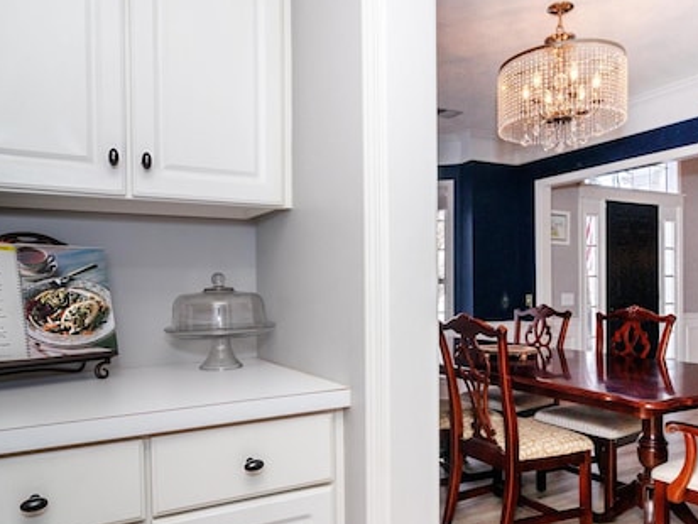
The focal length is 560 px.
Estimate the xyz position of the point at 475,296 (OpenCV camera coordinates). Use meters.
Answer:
(1.14, 0.32, 4.98)

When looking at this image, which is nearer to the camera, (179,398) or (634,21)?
(179,398)

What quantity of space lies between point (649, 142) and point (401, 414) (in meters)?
3.86

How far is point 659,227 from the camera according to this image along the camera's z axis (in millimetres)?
5859

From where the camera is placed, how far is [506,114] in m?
3.10

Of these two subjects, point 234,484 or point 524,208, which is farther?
point 524,208

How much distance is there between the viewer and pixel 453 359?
2.80 m

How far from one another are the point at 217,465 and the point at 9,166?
0.82 m

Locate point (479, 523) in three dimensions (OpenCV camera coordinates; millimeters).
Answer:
(618, 1242, 2563)

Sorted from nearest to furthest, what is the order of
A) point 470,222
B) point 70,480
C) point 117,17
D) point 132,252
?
1. point 70,480
2. point 117,17
3. point 132,252
4. point 470,222

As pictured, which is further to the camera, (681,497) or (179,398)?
(681,497)

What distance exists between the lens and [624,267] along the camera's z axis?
561 centimetres

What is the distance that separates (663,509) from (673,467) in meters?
0.16

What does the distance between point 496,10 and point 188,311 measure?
2.31 m

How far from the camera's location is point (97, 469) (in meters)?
1.05

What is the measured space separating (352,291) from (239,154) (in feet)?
1.80

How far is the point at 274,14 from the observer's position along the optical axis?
1.60m

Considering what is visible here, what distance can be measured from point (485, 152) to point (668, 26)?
7.05 ft

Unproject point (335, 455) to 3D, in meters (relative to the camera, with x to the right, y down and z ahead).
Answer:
(-0.03, 0.45, 1.26)

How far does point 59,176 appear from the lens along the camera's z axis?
136cm

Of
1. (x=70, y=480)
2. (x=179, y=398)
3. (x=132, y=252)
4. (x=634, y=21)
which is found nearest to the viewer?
(x=70, y=480)

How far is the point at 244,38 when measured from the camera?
61.6 inches

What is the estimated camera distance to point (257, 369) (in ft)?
5.30
